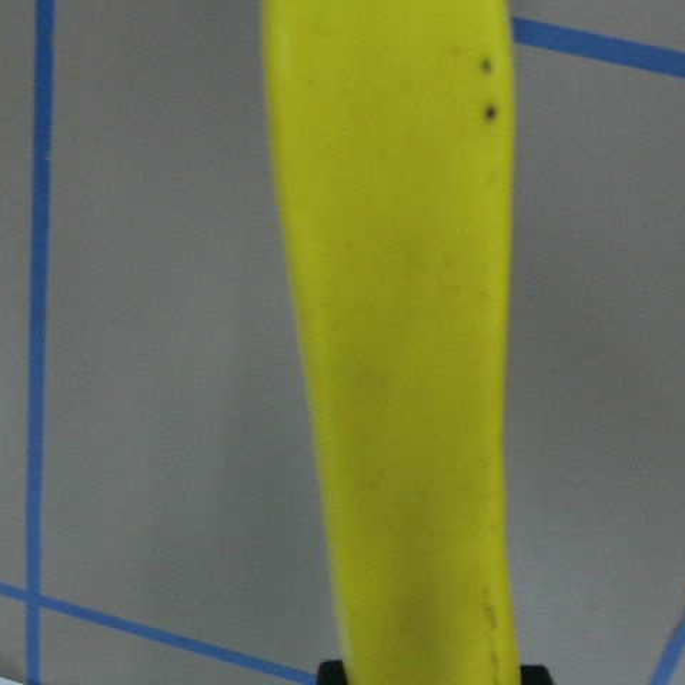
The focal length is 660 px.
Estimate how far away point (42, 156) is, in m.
0.346
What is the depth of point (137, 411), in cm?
38.8
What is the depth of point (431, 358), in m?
0.110
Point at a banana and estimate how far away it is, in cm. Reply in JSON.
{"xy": [391, 92], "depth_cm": 10.2}
